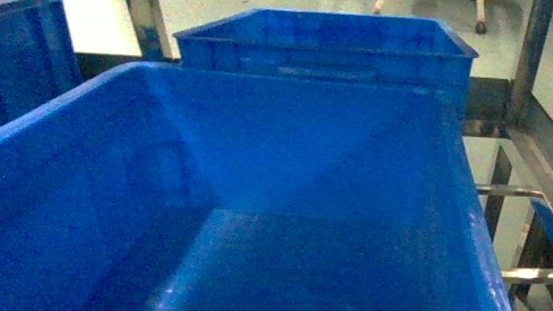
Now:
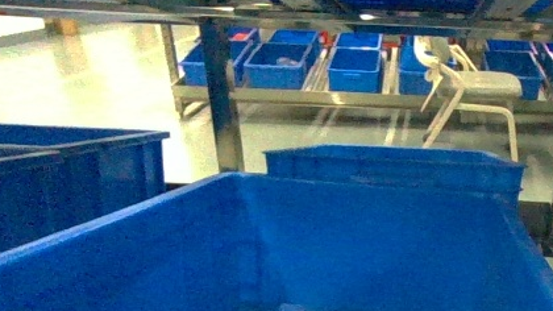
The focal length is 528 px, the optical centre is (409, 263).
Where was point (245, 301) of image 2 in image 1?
[172, 207]
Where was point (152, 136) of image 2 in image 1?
out of view
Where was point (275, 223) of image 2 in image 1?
[196, 122]
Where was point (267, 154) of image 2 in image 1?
[179, 39]
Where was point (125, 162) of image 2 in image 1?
[18, 32]
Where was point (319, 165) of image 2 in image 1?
[242, 51]
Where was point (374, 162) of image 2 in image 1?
[304, 50]
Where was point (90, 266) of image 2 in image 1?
out of view
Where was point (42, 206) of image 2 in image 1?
out of view
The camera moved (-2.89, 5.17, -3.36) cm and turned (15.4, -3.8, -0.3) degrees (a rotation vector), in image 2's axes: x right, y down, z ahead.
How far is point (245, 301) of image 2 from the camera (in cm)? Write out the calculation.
Same point in image 1: (172, 207)
Lens distortion: small
Corrected for the turn = (172, 207) rotated by (-15.4, 3.8, 0.3) degrees = (211, 348)
Disparity in y = 348 − 301 = 47 px
Pixels from centre = 348 − 263 = 85 px
Depth = (focal length × move down − pixels from centre × move ahead) / disparity = (528 × 5.17 − 85 × (-3.36)) / 47 = (2729.76 − (-285.6)) / 47 = 3015.36 / 47 = 64.2 cm
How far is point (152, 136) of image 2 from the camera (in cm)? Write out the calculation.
Same point in image 1: out of view, so can't triangulate
Depth by eye ≈ 97.5 cm
